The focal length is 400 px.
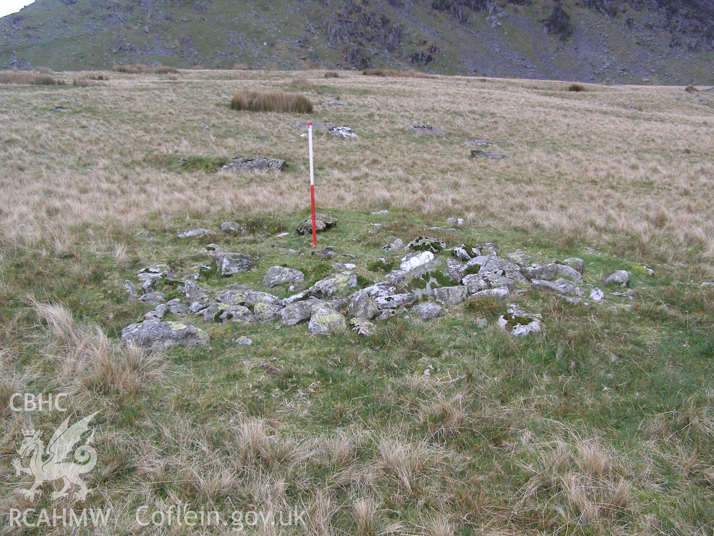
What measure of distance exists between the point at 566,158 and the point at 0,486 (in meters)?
19.3

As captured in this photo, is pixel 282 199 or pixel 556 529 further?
pixel 282 199

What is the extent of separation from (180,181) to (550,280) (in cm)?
1038

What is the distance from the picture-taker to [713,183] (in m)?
13.0

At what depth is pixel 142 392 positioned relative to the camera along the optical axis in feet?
11.1

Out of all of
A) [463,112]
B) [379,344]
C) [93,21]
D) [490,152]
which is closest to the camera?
[379,344]

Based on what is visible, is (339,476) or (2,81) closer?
(339,476)

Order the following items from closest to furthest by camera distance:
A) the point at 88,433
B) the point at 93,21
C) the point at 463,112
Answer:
the point at 88,433
the point at 463,112
the point at 93,21

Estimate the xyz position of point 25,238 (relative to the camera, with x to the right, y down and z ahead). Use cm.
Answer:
(-526, -46, 629)

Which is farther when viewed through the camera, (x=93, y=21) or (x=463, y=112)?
(x=93, y=21)

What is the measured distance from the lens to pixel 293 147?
56.5ft

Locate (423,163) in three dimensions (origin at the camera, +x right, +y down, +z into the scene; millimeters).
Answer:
(2555, -4029, 15242)

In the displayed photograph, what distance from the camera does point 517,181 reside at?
1331cm

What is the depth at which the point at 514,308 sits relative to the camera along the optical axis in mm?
4867

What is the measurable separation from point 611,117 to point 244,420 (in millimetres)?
34437

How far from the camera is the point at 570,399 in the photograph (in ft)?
11.3

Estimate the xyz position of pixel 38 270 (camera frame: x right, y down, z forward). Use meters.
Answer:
(-4.39, 0.04, 5.45)

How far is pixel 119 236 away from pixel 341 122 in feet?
57.7

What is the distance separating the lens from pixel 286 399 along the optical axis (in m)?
3.42

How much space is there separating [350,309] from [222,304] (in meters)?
1.57

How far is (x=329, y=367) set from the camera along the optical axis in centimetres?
384

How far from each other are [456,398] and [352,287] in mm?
2490

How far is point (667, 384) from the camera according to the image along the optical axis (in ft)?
11.7
